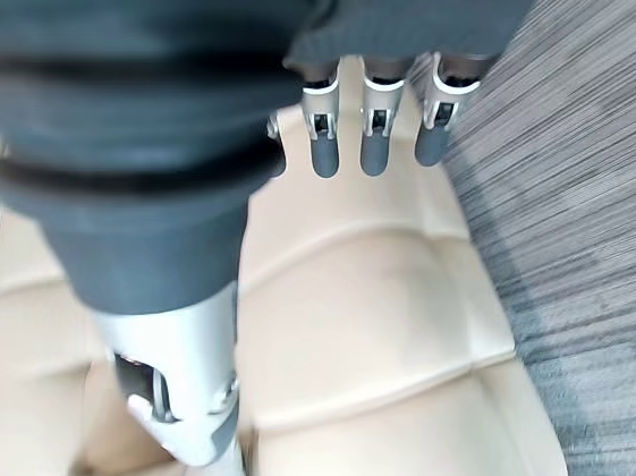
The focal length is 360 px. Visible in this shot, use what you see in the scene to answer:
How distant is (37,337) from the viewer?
2.527 feet

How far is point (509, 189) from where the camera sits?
66.8 centimetres

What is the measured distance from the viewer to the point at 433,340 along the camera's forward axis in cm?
41.3

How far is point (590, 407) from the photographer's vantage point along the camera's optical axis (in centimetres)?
56.5

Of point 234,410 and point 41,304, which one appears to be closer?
point 234,410

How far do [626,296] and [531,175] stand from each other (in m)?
0.235

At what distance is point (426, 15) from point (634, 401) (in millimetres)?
702

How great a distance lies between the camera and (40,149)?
43 millimetres

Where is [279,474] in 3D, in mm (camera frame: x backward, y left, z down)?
(-470, 51, 313)

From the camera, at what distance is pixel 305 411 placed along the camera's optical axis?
17.46 inches

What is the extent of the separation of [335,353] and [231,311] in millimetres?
379

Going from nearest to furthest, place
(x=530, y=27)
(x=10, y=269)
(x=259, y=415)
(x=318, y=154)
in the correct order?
1. (x=318, y=154)
2. (x=259, y=415)
3. (x=530, y=27)
4. (x=10, y=269)

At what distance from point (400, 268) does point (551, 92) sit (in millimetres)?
451

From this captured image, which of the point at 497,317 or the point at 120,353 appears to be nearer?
the point at 120,353

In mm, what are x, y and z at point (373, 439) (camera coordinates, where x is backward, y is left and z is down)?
(-386, -59, 216)

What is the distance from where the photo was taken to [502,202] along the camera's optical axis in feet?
2.214

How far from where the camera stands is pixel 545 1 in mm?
644

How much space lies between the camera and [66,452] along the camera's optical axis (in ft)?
2.315

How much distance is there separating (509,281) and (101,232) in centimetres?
72.0

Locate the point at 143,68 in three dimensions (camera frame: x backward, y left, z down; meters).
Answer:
(-0.040, 0.019, -0.019)

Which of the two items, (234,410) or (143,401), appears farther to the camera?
(234,410)

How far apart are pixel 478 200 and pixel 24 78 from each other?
2.456ft

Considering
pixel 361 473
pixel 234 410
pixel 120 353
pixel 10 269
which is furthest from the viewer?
pixel 10 269
